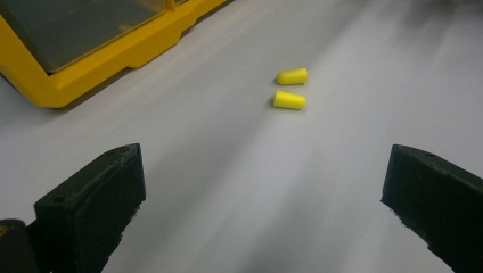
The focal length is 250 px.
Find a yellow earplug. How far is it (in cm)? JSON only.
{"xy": [288, 100], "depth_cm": 19.0}
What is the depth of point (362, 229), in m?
0.147
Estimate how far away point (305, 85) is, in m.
0.215
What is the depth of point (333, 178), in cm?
16.6
